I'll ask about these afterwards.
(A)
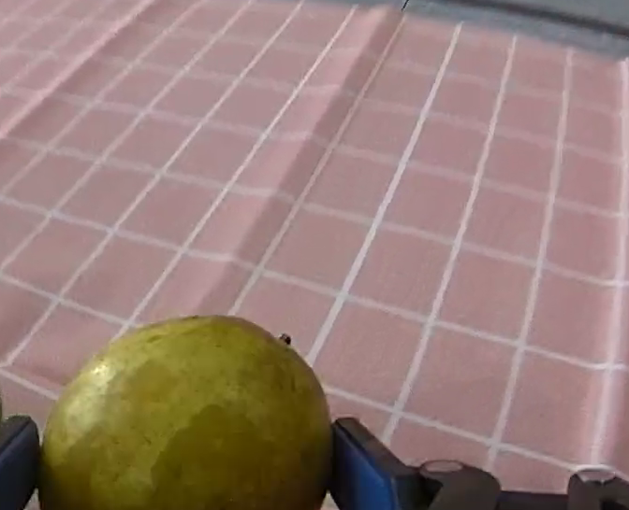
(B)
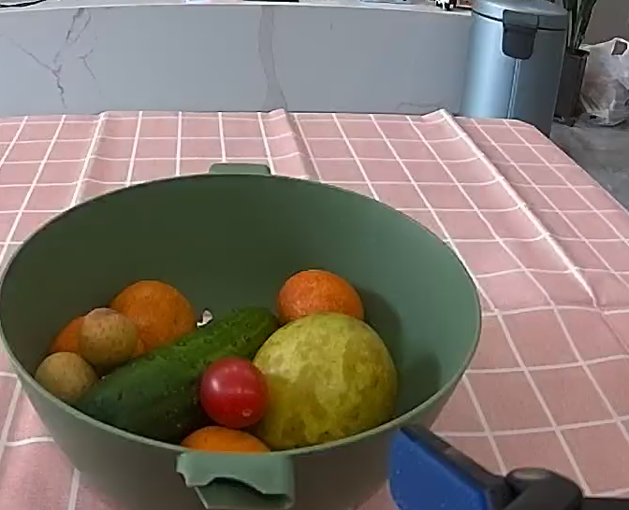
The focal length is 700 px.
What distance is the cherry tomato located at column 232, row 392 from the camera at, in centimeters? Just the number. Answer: 25.6
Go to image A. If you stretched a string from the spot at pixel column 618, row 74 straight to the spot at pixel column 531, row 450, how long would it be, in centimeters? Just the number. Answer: 27.8
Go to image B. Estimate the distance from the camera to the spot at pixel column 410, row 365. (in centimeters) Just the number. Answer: 31.9
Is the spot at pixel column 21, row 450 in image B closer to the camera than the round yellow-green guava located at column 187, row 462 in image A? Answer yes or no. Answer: no
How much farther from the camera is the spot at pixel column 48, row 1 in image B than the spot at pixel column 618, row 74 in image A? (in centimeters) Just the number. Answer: 127.0
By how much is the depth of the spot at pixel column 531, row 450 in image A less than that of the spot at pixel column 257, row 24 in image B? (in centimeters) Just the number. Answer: 149.1
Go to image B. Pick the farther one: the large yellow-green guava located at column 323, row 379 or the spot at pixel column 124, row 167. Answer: spot at pixel column 124, row 167
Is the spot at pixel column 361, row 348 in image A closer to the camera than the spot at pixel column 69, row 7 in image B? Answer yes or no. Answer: yes
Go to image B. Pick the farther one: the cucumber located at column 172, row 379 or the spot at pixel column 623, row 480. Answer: spot at pixel column 623, row 480
